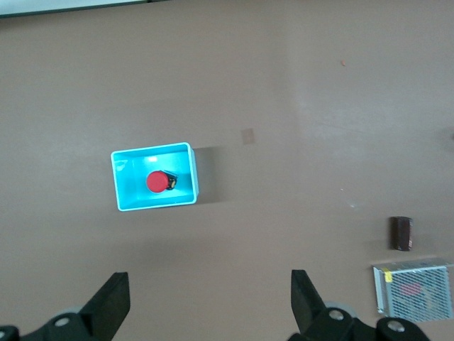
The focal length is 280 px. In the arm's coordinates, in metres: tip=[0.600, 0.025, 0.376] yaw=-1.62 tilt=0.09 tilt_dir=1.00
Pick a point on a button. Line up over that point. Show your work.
Button: pixel (157, 182)
Spot straight below the gripper: (239, 196)
Gap right in the image ~ -0.138 m
Gap up in the image ~ 0.036 m
Image right, in the arm's axes = (cos(yaw), sin(yaw)) = (cos(-1.62), sin(-1.62)) = (-0.049, -0.999)
Image up, in the arm's axes = (-sin(yaw), cos(yaw)) = (0.999, -0.049)
Move = gap right * image right + gap up * image up = -0.138 * (-0.049, -0.999) + 0.036 * (0.999, -0.049) = (0.043, 0.136) m
New position = tip + move = (0.600, 0.025) + (0.043, 0.136) = (0.643, 0.161) m
Length of the move = sqrt(0.043**2 + 0.136**2) = 0.143 m
Lined up before moving (within 0.02 m)? 0.143 >= 0.02, so no
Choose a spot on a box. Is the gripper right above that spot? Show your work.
Box: pixel (126, 187)
Spot straight below the gripper: (239, 196)
Gap right in the image ~ -0.216 m
Gap up in the image ~ 0.022 m
Image right, in the arm's axes = (cos(yaw), sin(yaw)) = (cos(-1.62), sin(-1.62)) = (-0.049, -0.999)
Image up, in the arm's axes = (-sin(yaw), cos(yaw)) = (0.999, -0.049)
Move = gap right * image right + gap up * image up = -0.216 * (-0.049, -0.999) + 0.022 * (0.999, -0.049) = (0.033, 0.215) m
New position = tip + move = (0.600, 0.025) + (0.033, 0.215) = (0.633, 0.240) m
Length of the move = sqrt(0.033**2 + 0.215**2) = 0.218 m
Lined up (within 0.02 m)? 0.218 >= 0.02, so no
